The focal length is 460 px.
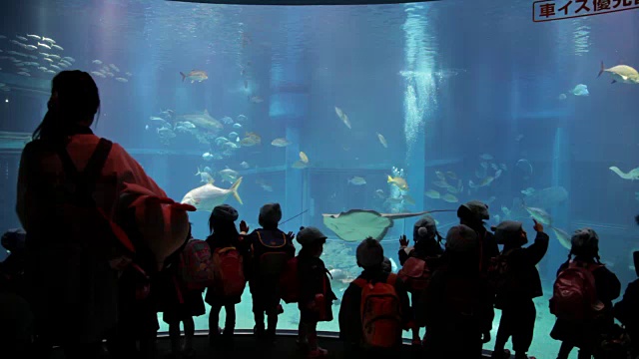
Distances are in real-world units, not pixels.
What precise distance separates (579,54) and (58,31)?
99.8 ft

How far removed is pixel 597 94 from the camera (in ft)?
138

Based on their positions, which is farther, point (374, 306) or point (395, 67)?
point (395, 67)

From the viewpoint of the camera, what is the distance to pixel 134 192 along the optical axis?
2.18 meters

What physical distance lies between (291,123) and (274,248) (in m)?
38.1

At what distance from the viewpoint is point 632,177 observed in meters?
15.3

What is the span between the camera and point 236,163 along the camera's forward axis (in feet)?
148

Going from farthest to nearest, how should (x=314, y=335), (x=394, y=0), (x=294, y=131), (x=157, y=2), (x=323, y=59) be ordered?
(x=294, y=131) > (x=323, y=59) > (x=157, y=2) > (x=394, y=0) > (x=314, y=335)

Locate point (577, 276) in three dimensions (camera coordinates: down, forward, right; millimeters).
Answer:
(745, 3539, 1974)

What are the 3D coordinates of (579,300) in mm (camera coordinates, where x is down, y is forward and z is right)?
(914, 3484, 1959)

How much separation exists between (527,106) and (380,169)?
18.3 m

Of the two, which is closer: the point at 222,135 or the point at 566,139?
the point at 566,139

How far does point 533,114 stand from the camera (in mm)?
43406

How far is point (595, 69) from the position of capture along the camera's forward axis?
34.6 m

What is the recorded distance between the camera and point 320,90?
45.9 meters

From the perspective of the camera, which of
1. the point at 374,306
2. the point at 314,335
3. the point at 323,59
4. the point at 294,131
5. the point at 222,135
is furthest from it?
the point at 222,135

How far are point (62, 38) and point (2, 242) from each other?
82.5 ft

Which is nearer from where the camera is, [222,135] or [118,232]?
[118,232]

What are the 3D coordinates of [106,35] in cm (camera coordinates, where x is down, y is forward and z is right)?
(-788, 2528, -1165)

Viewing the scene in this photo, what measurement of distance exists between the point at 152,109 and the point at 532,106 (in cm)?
4288

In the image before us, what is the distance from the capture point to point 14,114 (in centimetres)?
1666

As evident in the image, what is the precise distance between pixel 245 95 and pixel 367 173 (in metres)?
21.0

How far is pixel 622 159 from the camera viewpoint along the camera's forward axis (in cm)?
3478
